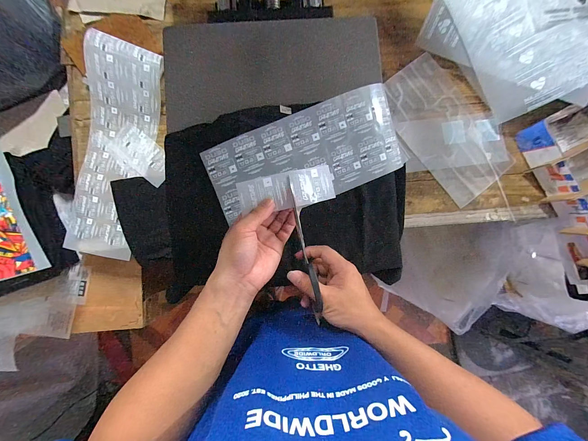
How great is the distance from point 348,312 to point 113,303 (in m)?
0.611

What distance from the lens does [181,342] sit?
0.933 feet

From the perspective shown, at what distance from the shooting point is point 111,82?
0.530m

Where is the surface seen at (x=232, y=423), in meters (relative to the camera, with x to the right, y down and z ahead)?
(-0.050, 0.166, 0.208)

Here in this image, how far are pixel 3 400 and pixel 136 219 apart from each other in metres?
0.840

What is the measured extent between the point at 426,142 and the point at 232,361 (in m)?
0.591

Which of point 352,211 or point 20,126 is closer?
point 352,211

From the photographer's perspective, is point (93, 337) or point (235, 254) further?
point (93, 337)

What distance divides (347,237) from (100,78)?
0.589 m

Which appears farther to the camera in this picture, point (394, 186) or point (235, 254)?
point (394, 186)

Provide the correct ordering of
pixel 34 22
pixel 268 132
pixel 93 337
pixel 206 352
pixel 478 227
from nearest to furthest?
pixel 206 352 < pixel 268 132 < pixel 34 22 < pixel 478 227 < pixel 93 337

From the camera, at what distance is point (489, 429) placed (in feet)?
0.837

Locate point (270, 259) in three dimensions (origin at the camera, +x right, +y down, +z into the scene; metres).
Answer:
(-0.031, 0.052, 0.335)

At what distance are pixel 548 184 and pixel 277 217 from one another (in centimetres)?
64.0

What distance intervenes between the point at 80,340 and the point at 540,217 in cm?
162.5

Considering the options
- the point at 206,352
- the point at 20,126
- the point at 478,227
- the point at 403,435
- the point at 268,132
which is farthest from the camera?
the point at 478,227

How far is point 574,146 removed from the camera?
1.851 ft

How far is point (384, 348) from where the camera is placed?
1.008 feet

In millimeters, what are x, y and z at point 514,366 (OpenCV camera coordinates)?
(1206, 799, 1392)

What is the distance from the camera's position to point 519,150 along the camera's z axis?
0.594 metres

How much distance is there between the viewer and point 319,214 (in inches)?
16.90

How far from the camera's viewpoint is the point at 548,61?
50.4cm

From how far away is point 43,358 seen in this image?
0.919 meters
